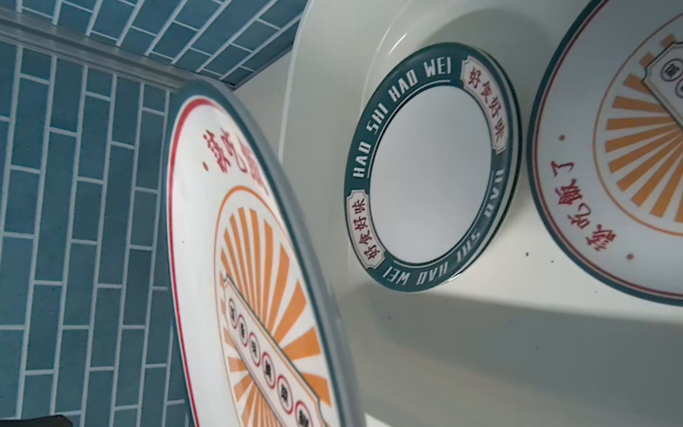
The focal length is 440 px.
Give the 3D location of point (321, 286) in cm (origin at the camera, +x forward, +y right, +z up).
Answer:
(9.0, -0.4, -1.4)

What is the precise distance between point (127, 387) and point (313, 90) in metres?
0.593

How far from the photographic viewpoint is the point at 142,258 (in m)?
0.757

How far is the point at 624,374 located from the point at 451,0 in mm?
292

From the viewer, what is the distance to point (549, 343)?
0.901 ft

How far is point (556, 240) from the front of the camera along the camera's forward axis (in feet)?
0.865

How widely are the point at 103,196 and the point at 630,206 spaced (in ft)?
2.395

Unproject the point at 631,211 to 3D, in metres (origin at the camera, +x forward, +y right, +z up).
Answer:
(0.238, 0.159, 0.000)

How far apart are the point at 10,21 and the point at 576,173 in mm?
756

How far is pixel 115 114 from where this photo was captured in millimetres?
749

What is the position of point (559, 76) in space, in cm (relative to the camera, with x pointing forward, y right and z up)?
(27.4, 13.4, 7.7)

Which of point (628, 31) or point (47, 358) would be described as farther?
point (47, 358)

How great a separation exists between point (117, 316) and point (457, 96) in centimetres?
64.5

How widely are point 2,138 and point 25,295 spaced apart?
21.1 cm

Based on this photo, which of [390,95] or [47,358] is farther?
[47,358]

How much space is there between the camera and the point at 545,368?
0.904ft

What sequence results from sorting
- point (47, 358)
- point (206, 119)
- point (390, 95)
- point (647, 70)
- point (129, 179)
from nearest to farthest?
1. point (206, 119)
2. point (647, 70)
3. point (390, 95)
4. point (47, 358)
5. point (129, 179)

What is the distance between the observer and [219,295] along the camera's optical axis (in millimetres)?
181

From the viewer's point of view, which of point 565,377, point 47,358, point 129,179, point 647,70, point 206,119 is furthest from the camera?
point 129,179

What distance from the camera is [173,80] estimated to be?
0.782 metres

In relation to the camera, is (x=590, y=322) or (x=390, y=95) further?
(x=390, y=95)

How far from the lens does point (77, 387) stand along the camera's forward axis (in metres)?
0.688

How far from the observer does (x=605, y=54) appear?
0.257 m
